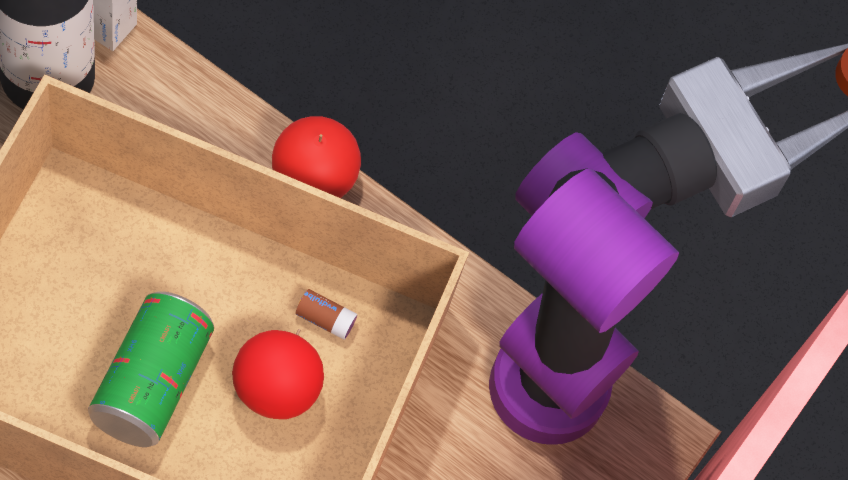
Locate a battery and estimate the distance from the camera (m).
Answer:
(326, 314), 1.719 m

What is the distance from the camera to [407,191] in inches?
111.53

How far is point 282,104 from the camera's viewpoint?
2.868 meters

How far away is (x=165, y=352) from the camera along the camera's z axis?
1.639 metres

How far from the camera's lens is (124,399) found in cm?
161.5

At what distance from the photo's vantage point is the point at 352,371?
172.5 cm

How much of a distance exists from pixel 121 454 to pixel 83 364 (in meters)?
0.090

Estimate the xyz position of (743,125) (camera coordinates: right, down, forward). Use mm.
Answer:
(280, -100, 1694)

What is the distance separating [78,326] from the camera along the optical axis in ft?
5.604

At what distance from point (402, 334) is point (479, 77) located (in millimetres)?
1237

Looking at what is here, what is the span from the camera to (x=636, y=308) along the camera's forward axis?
2801 millimetres

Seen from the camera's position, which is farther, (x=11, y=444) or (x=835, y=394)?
(x=835, y=394)

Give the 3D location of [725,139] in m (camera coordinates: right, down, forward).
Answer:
(0.263, -0.088, 1.687)

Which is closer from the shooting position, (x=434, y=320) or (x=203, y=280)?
(x=434, y=320)

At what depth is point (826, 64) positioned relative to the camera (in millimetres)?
3033

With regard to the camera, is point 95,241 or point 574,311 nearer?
point 574,311

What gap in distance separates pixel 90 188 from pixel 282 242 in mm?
182

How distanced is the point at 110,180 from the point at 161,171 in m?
0.064
